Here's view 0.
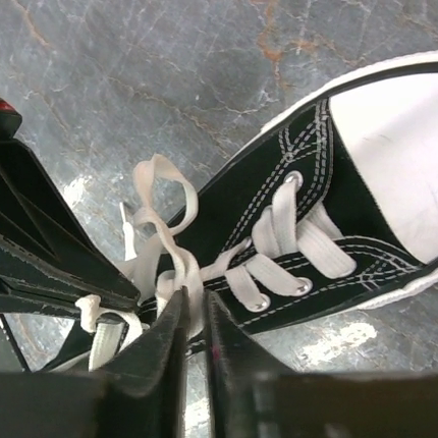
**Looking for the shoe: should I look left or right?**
Right.

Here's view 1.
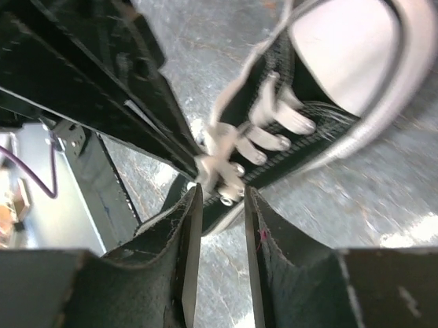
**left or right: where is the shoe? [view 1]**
Right.

